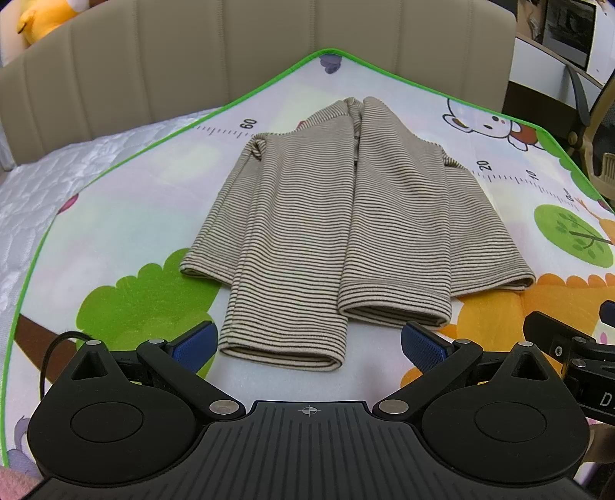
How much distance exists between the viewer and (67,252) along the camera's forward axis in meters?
0.25

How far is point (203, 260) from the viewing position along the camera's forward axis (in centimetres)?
23.7

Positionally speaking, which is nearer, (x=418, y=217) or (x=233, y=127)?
(x=418, y=217)

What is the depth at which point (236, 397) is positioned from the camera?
6.92 inches

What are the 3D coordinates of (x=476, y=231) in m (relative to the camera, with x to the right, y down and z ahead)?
(0.176, -0.025, 0.264)

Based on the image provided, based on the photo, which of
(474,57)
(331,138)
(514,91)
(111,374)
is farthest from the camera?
(514,91)

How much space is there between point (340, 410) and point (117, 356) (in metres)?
0.08

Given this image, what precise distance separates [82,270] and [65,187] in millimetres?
264

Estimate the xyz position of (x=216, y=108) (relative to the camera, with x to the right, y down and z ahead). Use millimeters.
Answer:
(-195, -314, 534)

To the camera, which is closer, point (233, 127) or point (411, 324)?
point (411, 324)

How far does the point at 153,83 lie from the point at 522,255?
0.71m

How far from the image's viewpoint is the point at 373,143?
0.34 m

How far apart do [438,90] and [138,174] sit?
0.64 metres

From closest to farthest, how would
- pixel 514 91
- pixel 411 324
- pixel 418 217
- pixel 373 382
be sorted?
pixel 411 324 < pixel 373 382 < pixel 418 217 < pixel 514 91

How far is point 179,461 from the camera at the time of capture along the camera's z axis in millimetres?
42

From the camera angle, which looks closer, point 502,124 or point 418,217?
point 418,217

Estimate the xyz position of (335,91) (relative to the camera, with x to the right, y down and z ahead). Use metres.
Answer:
(0.054, -0.322, 0.498)

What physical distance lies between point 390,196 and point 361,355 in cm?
16.6

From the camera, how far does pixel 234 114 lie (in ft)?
1.47

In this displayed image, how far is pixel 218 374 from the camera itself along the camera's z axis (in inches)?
7.32

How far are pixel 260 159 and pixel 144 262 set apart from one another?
19.3 centimetres

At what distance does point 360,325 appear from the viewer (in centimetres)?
21.7

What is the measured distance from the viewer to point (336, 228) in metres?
0.26
